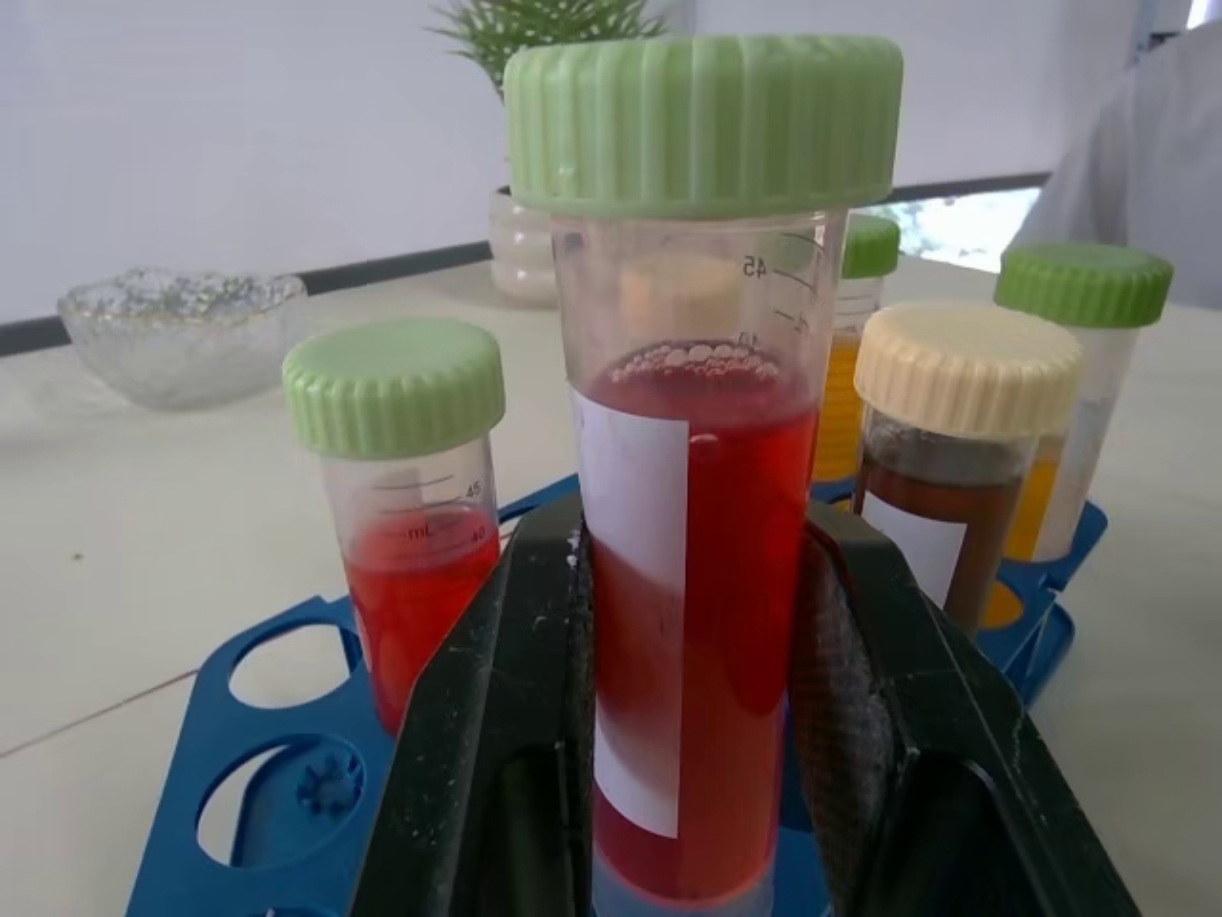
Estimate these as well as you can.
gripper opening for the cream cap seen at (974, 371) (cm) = 3.4
